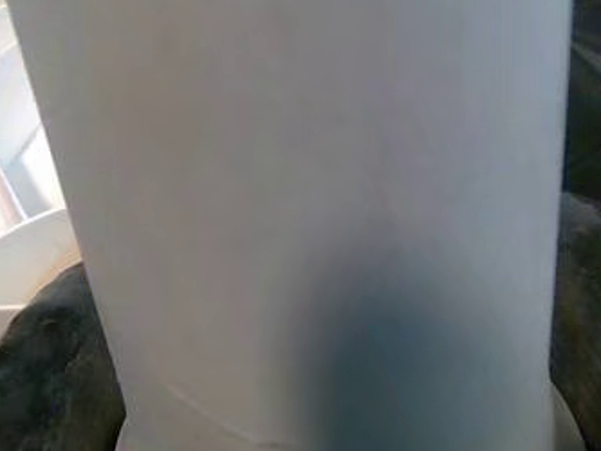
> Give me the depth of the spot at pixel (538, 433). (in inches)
2.5 in
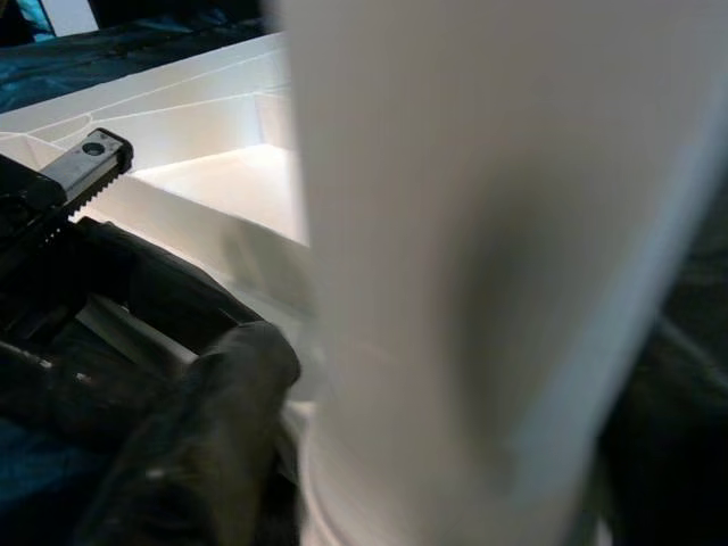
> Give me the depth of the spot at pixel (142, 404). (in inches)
3.7 in
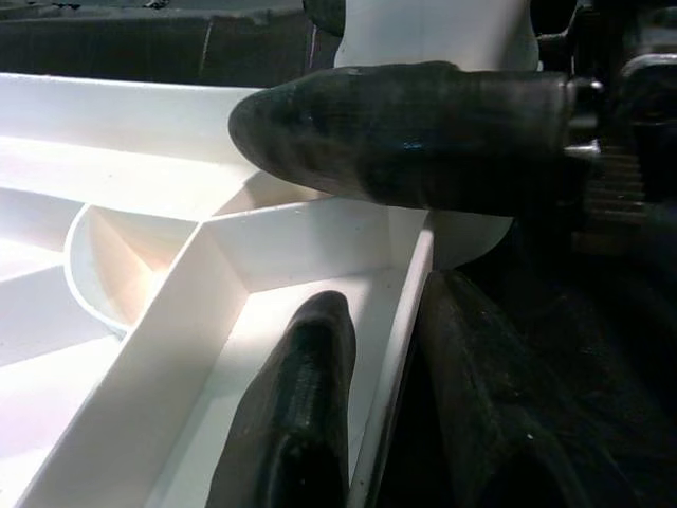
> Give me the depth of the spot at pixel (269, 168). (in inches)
4.1 in
